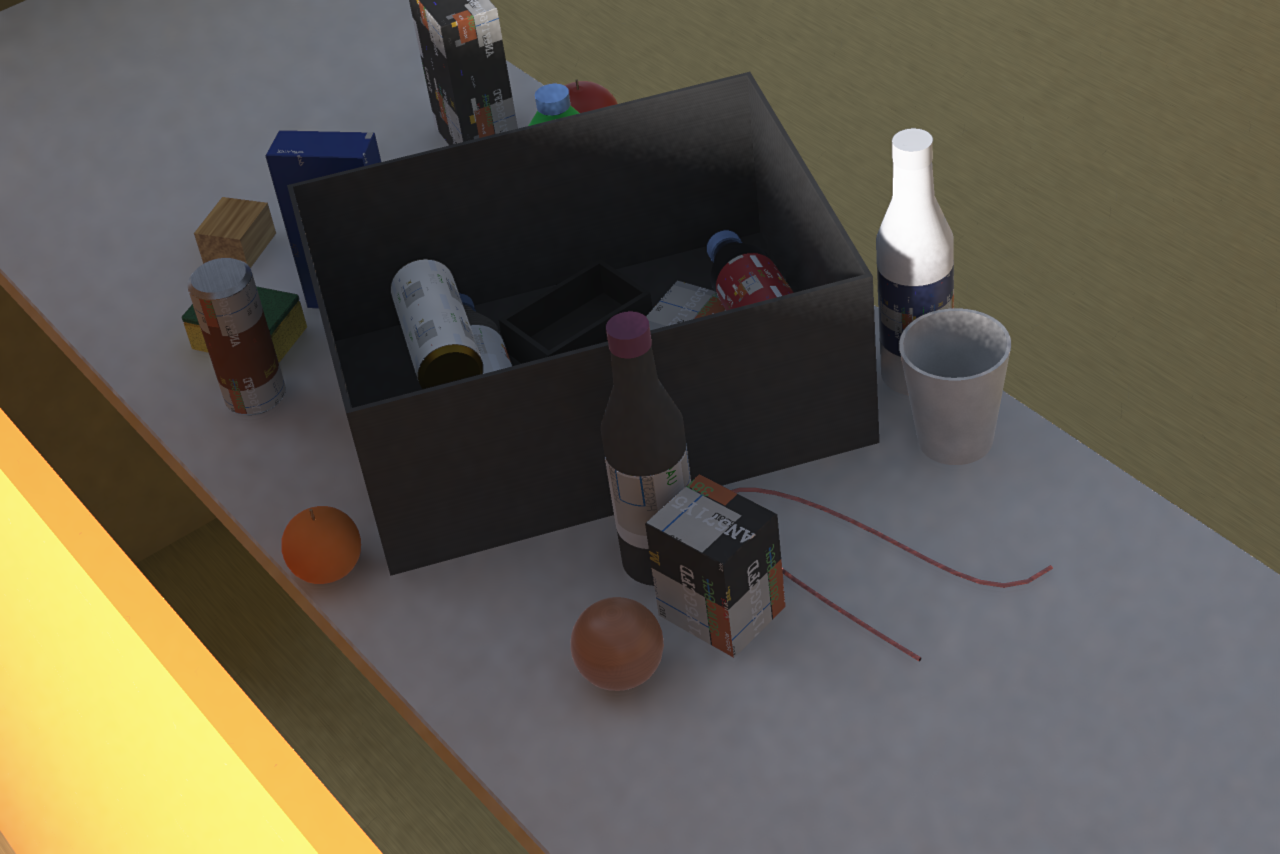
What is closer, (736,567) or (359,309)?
(736,567)

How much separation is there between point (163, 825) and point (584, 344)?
0.651 metres

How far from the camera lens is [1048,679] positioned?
1460 mm

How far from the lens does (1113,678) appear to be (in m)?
1.454

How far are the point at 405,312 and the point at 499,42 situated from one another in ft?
1.176

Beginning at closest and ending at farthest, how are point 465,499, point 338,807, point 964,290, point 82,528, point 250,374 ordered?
point 338,807
point 82,528
point 465,499
point 250,374
point 964,290

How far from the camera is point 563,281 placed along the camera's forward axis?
178.9 cm

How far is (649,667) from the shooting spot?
1.464 m

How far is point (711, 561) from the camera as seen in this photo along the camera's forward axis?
4.745 ft

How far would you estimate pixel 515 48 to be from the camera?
3.713 meters

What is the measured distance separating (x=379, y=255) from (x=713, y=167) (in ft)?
0.981

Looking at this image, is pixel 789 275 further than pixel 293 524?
Yes

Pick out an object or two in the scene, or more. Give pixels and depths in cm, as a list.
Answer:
- box (716,564): 144.4 cm
- bottle (640,441): 147.0 cm

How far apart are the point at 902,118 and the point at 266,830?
266.2 cm

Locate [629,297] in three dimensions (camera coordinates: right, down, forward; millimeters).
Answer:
(-9, -112, 1790)

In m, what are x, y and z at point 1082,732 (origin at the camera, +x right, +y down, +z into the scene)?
(0.303, 0.209, 1.423)

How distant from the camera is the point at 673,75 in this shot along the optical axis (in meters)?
3.593

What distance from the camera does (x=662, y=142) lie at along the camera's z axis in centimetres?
177.7
